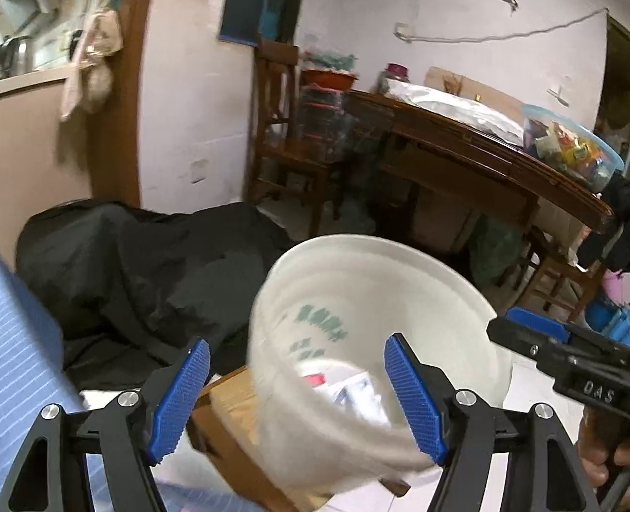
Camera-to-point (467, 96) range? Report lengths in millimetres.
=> Point (467, 96) has a depth from the camera of 1282 mm.
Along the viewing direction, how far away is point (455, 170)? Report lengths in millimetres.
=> The z-distance from the camera to point (455, 170) is 718 mm.
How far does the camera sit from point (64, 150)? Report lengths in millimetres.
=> From the viewpoint of this photo, point (64, 150) is 723 mm away.
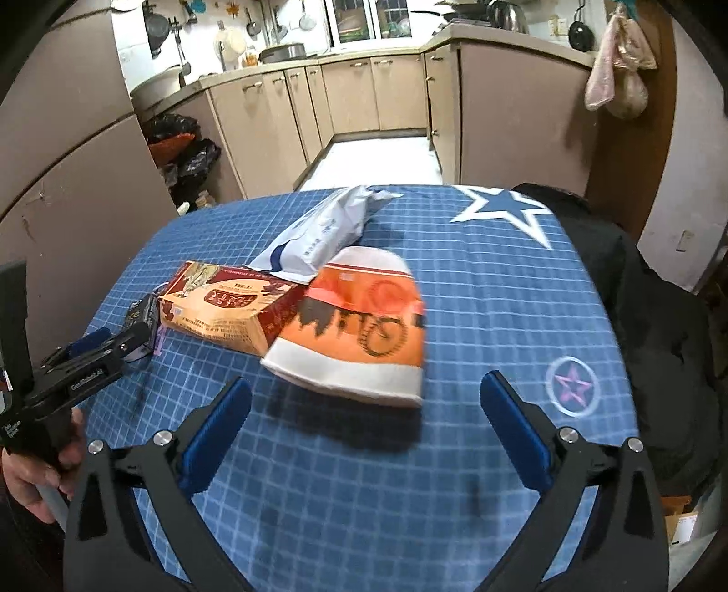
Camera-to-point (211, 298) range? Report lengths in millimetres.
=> Point (211, 298) has a depth from the camera of 194 mm.
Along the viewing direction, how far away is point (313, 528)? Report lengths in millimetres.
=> The z-distance from the camera to point (313, 528) is 105 mm.
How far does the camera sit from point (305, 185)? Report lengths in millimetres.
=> From the viewpoint of this photo, point (305, 185) is 1569 mm away.
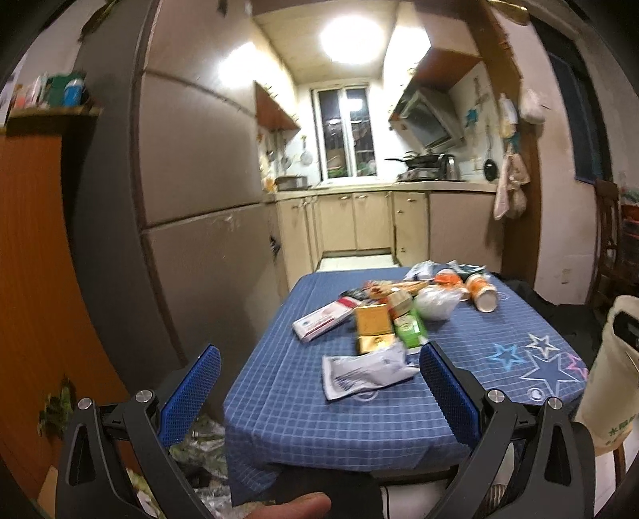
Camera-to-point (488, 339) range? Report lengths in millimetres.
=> Point (488, 339) has a depth from the camera of 337 mm.
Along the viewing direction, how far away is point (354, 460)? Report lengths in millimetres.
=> The z-distance from the camera to point (354, 460) is 209 mm.
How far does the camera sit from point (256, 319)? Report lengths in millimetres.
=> From the viewpoint of this photo, point (256, 319) is 805 mm away.
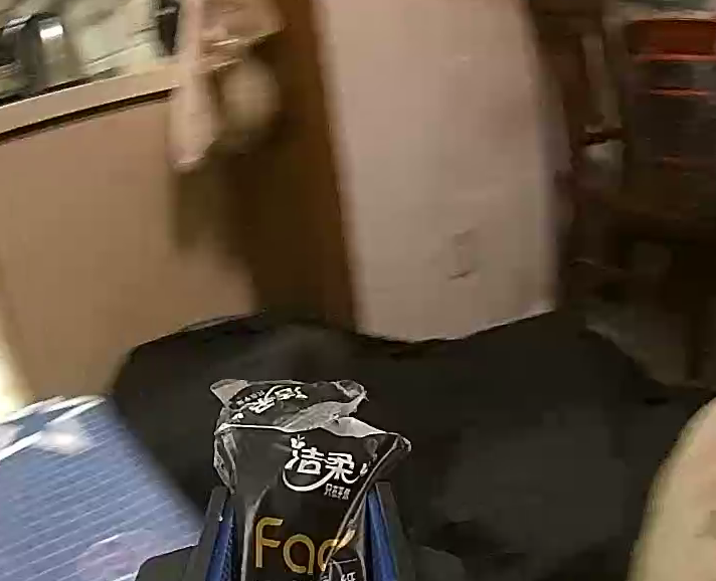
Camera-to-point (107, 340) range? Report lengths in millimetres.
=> Point (107, 340) has a depth from the camera of 1116 mm.
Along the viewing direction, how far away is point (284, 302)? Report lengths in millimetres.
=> The z-distance from the camera to point (284, 302) is 1256 mm.
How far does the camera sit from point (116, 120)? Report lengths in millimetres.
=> From the viewpoint of this photo, point (116, 120) is 1023 mm away.
